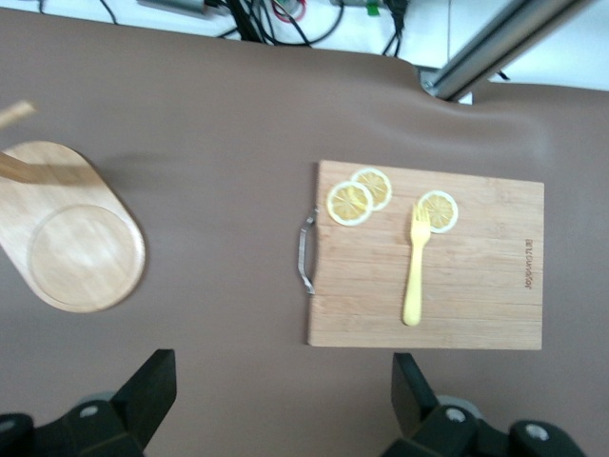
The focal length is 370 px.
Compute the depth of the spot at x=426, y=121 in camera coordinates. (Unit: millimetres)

514 millimeters

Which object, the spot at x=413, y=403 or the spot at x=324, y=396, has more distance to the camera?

the spot at x=324, y=396

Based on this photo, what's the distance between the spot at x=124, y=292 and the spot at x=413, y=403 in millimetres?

411 millimeters

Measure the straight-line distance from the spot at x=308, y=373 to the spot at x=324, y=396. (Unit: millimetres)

36 millimeters

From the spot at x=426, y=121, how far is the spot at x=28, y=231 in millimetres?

524 millimeters

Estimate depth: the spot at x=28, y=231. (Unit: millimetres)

428 millimeters

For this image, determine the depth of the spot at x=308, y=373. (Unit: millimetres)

476 millimeters

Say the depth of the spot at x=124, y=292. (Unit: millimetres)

440 millimeters

